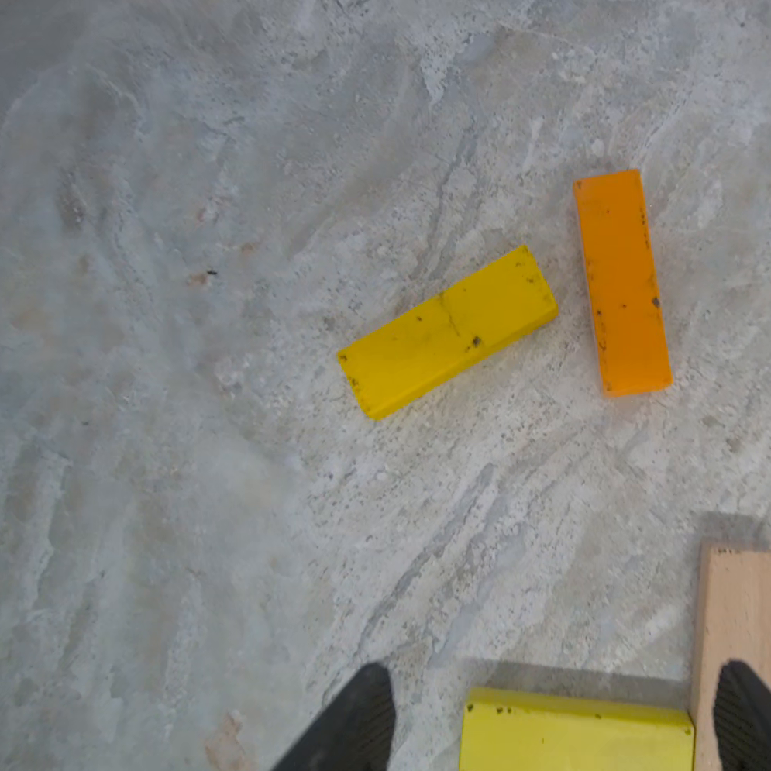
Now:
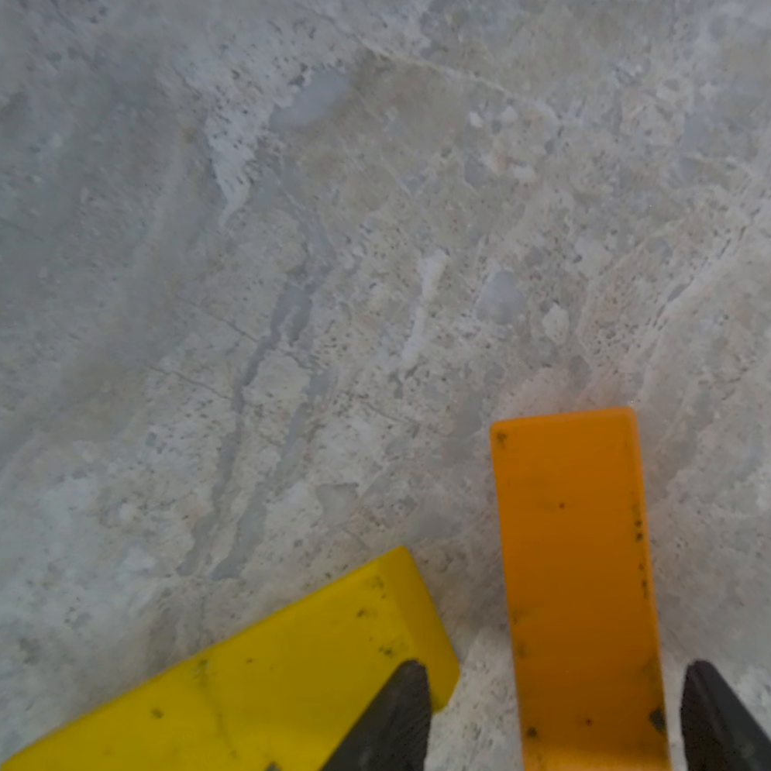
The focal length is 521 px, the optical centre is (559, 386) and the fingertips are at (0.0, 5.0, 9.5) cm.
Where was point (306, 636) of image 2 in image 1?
[491, 276]
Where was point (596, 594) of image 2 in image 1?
[625, 249]
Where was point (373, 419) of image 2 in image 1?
[509, 197]
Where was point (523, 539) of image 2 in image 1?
[590, 229]
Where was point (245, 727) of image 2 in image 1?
[463, 321]
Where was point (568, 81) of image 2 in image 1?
[599, 37]
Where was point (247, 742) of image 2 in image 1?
[464, 328]
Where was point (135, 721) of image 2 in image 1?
[408, 323]
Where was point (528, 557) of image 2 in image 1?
[593, 238]
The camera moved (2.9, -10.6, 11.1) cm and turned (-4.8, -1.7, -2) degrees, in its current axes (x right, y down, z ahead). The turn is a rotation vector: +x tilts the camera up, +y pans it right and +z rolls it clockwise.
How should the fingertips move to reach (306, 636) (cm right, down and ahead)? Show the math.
Same point in image 1: (491, 276)
Lens distortion: small, but non-square pixels can throw off triangulation
Depth by eye ≈ 10.1 cm
Right of the camera ≈ -4.9 cm
Down from the camera ≈ 4.5 cm
Offset = (right, down, depth) − fingertips = (-4.9, 4.5, 10.1) − (0.0, 5.0, 9.5) = (-4.9, -0.5, 0.6) cm
If I closed now, would that point be between the fingertips? maybe
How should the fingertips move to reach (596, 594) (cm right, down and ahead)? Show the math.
Same point in image 1: (625, 249)
Lens distortion: small, but non-square pixels can throw off triangulation
Depth by eye ≈ 9.8 cm
Right of the camera ≈ 0.7 cm
Down from the camera ≈ 3.7 cm
Offset = (right, down, depth) − fingertips = (0.7, 3.7, 9.8) − (0.0, 5.0, 9.5) = (0.7, -1.3, 0.3) cm
If I closed now, would that point be between the fingertips? maybe
